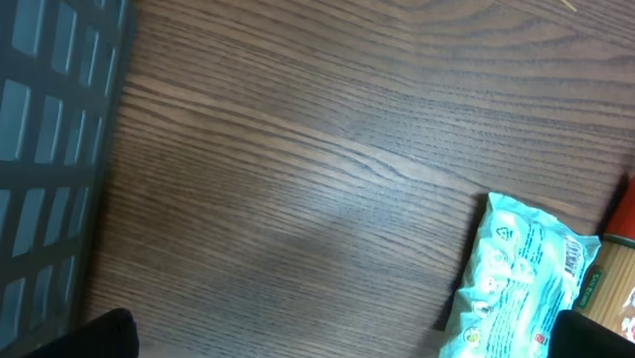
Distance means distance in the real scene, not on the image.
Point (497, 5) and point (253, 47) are 6.8in apart.
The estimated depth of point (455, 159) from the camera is 10.5in.
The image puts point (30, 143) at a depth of 6.0in.
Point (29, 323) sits 7.0in from the camera.
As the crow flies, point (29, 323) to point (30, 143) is 3.3in.
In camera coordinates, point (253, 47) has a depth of 10.4in.
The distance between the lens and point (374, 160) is 10.4in.
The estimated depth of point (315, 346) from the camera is 10.2in.
